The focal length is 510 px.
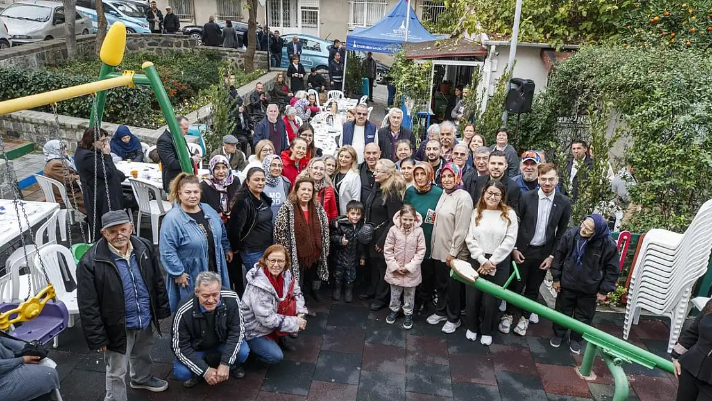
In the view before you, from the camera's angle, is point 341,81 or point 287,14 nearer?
point 341,81

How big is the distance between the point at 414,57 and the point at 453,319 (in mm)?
7724

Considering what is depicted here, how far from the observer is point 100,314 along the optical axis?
12.0ft

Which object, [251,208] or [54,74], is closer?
[251,208]

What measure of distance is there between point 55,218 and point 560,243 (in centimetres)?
516

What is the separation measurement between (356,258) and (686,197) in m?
3.64

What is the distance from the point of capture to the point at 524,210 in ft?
16.5

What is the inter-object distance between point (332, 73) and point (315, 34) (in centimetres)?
791

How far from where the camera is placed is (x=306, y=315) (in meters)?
5.33

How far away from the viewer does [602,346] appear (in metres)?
1.55

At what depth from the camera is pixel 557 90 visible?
9.18 m

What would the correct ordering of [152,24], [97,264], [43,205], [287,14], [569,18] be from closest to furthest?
1. [97,264]
2. [43,205]
3. [569,18]
4. [152,24]
5. [287,14]

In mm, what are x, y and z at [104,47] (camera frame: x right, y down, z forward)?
(-2083, -1268, 4215)

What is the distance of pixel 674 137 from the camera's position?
18.1ft

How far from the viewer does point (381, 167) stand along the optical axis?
521 cm

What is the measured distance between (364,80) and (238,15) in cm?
1073

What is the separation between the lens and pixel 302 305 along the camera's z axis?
470 centimetres

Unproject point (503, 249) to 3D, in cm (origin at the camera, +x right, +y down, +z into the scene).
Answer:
(136, 45, 472)

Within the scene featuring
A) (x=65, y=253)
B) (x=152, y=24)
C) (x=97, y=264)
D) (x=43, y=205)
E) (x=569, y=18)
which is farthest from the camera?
(x=152, y=24)

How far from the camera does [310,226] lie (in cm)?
518

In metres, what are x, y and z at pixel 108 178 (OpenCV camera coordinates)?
(-2.78, -0.24, 5.72)

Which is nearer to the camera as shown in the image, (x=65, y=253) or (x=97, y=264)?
(x=97, y=264)

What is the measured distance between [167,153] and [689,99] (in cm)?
606
